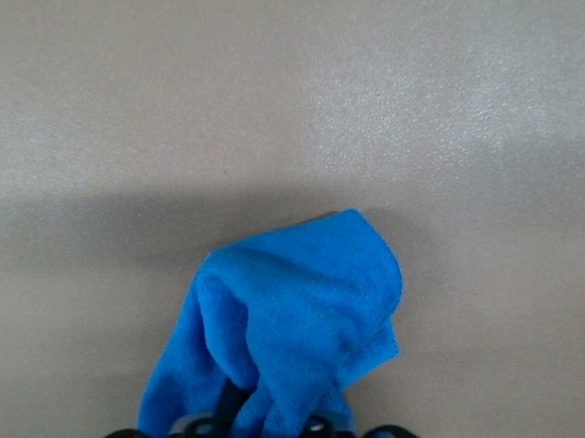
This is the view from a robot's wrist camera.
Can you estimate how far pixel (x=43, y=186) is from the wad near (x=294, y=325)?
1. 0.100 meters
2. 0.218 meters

1.

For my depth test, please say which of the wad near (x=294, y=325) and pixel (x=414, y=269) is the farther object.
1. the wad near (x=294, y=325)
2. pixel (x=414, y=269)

2.

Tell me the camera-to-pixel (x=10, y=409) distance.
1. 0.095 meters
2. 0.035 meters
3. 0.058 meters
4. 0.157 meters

4.

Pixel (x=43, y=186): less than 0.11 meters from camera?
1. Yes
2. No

2.

